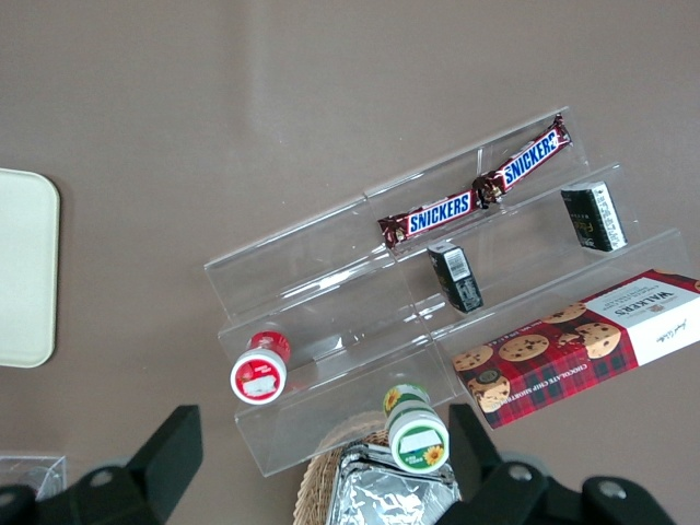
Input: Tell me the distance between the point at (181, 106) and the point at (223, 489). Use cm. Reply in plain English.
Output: Somewhere around 52.0 centimetres.
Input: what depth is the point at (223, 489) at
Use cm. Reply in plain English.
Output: 61.4 centimetres from the camera.
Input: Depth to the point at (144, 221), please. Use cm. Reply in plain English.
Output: About 55.7 centimetres from the camera.
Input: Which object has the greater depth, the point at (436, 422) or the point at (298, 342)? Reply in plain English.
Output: Probably the point at (298, 342).
